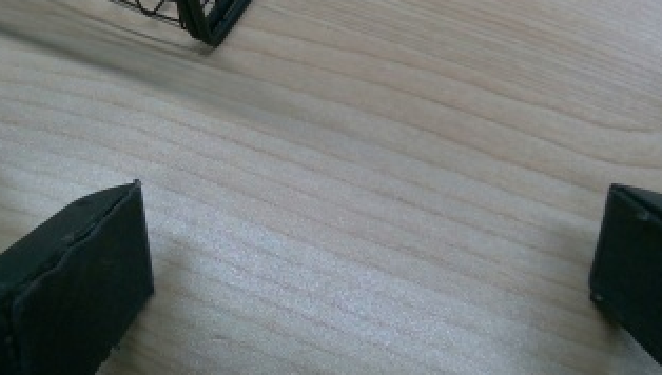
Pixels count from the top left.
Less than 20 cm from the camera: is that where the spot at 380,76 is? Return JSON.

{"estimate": true}

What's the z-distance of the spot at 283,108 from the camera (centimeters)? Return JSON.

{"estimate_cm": 11.5}

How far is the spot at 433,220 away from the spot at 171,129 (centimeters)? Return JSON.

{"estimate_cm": 6.7}

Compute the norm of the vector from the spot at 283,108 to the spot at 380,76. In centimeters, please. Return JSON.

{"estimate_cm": 2.7}

